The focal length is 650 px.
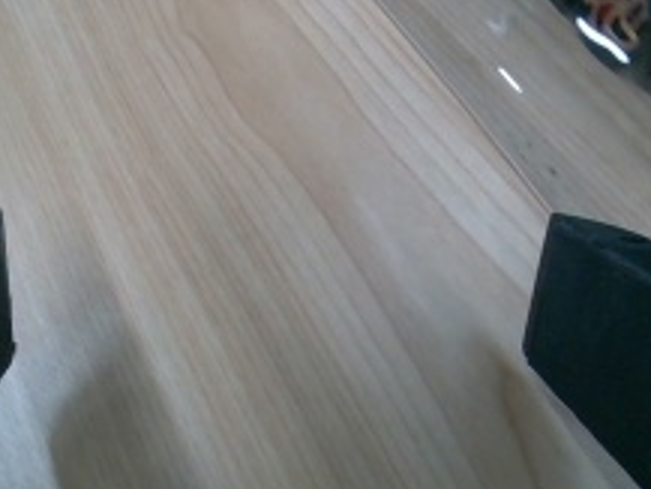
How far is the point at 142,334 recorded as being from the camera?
113 millimetres

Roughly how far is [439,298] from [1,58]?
0.361ft

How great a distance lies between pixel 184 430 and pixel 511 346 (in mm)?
56

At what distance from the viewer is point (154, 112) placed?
0.135m

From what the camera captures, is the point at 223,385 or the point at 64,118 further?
the point at 64,118

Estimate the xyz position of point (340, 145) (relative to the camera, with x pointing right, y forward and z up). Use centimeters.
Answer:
(0.2, 13.3, 2.0)

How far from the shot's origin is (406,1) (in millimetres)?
153

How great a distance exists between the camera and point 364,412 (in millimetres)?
110

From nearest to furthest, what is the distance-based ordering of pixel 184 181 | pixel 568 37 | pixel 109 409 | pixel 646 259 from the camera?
pixel 646 259, pixel 109 409, pixel 184 181, pixel 568 37

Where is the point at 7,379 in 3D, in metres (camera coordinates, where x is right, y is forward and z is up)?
(-0.056, 0.107, -0.024)

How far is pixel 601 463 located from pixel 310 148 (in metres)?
0.073

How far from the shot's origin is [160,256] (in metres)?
0.120

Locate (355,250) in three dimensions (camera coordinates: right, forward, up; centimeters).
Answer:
(0.5, 12.3, -0.1)

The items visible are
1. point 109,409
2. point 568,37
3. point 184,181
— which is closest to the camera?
point 109,409

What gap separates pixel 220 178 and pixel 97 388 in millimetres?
47

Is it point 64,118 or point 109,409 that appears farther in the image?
point 64,118

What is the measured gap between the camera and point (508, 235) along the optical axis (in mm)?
126

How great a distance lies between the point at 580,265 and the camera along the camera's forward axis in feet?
0.299

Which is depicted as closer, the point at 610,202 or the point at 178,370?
the point at 178,370

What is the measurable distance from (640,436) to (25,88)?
0.128 meters

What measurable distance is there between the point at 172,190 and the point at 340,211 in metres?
0.033

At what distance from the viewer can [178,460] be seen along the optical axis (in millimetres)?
104

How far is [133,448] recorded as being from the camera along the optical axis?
0.104 meters
